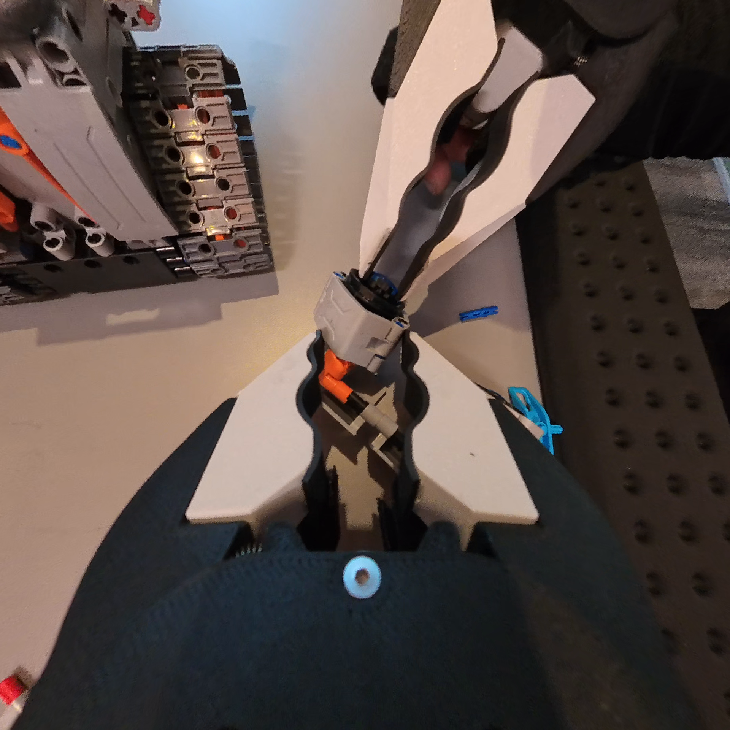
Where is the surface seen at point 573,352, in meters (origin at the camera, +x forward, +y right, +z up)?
(0.174, 0.118, 0.007)

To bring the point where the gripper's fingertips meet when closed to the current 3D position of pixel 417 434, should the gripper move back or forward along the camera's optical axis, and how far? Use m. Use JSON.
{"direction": "back", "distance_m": 0.071}

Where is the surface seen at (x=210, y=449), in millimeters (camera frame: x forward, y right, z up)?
(76, -38, -21)

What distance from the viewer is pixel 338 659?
41 millimetres

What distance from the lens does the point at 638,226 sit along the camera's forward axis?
20.2 centimetres

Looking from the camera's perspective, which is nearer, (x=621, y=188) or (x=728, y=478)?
(x=728, y=478)

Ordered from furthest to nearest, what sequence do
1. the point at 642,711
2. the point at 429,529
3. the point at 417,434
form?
the point at 417,434
the point at 429,529
the point at 642,711

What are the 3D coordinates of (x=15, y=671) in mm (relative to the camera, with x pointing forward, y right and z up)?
(123, -140, -123)

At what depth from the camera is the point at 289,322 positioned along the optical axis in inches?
7.03

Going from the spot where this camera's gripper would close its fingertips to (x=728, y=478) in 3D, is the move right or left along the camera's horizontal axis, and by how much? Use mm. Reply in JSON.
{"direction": "right", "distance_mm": 187}

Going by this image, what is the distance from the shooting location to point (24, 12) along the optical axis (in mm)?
73

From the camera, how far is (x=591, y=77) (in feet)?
0.368

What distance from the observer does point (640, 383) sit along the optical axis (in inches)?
6.65

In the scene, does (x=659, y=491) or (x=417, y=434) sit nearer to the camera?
(x=417, y=434)

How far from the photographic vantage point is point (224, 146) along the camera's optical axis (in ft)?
0.432

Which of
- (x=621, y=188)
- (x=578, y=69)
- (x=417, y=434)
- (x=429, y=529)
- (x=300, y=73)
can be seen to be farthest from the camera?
(x=300, y=73)

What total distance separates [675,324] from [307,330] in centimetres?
21.9

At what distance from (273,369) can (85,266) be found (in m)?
0.115

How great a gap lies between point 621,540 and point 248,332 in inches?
8.45

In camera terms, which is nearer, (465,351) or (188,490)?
(188,490)

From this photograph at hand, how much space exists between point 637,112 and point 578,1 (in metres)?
0.158

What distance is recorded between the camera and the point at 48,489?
142 mm

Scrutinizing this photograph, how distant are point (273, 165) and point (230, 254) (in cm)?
9.9

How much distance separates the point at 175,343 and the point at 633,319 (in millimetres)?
263

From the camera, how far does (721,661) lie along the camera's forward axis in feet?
0.437

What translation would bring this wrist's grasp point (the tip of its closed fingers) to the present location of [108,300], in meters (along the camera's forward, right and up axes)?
(0.019, -0.143, 0.020)

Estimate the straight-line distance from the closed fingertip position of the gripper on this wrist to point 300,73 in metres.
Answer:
0.231
